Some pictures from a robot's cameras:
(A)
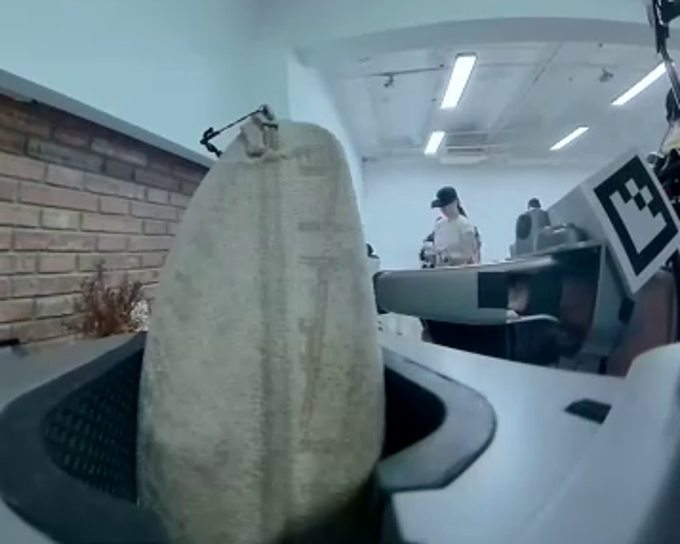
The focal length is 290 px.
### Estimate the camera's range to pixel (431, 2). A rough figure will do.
The distance from the camera to pixel (431, 2) is 1086 millimetres.

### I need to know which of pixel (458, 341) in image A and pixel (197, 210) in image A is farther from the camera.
Seen from the camera, of pixel (458, 341) in image A and pixel (197, 210) in image A the further one is pixel (458, 341) in image A.

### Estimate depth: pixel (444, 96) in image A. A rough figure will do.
In camera coordinates, pixel (444, 96) in image A has a depth of 3233 millimetres.

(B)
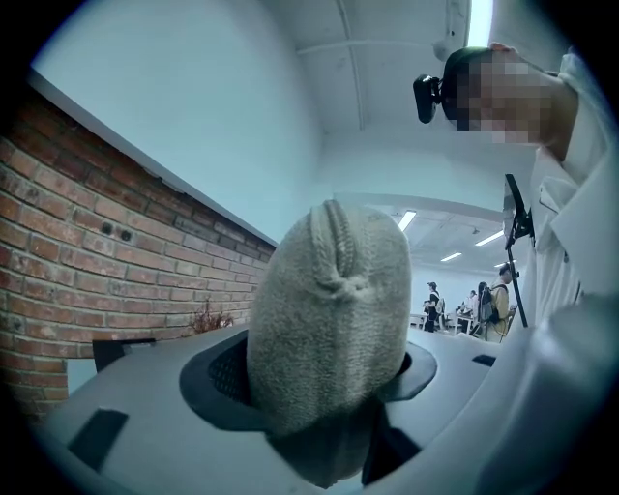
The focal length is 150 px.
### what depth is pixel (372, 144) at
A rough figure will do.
The distance from the camera to pixel (372, 144) is 1456 millimetres.

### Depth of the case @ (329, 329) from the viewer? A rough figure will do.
From the viewpoint of this photo, the case @ (329, 329) is 59 millimetres away.

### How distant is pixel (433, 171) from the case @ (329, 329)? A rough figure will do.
As the crow flies, the case @ (329, 329) to pixel (433, 171) is 1925 millimetres.

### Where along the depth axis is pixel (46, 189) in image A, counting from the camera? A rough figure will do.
The depth of pixel (46, 189) in image A is 446 millimetres.

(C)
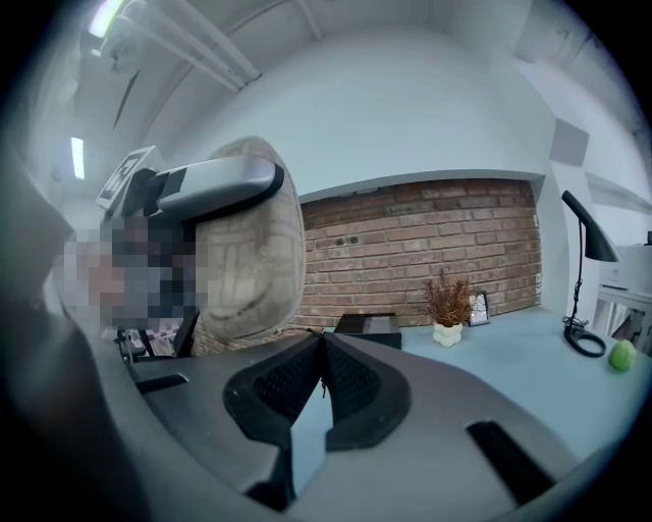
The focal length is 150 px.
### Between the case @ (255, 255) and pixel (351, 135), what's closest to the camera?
Weighing the case @ (255, 255) against pixel (351, 135) for camera distance, the nearer is the case @ (255, 255).

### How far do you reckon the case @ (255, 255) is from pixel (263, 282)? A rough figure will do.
The distance separating the case @ (255, 255) and pixel (263, 282) is roughly 21 millimetres.

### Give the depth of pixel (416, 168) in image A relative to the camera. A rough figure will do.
The estimated depth of pixel (416, 168) in image A from the camera is 4941 millimetres.

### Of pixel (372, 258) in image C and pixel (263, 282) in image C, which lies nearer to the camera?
Of pixel (372, 258) in image C and pixel (263, 282) in image C, the shallower in depth is pixel (263, 282) in image C.

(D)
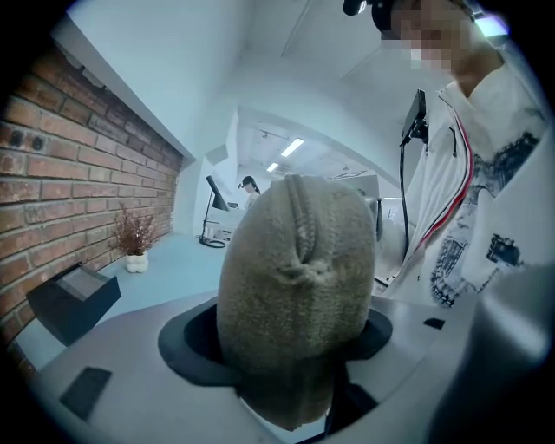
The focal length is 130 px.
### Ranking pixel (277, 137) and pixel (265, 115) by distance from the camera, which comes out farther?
Of pixel (277, 137) and pixel (265, 115), the one with the larger depth is pixel (277, 137).

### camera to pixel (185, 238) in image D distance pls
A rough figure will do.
Pixel (185, 238) in image D sits 943 millimetres from the camera.

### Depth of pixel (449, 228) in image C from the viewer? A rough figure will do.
The distance between the camera and pixel (449, 228) in image C comes out to 592 millimetres.

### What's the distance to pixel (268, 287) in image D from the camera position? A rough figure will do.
Measured from the camera, pixel (268, 287) in image D is 57 millimetres away.

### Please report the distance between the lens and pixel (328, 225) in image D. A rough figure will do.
Judging by eye, pixel (328, 225) in image D is 59 millimetres from the camera.

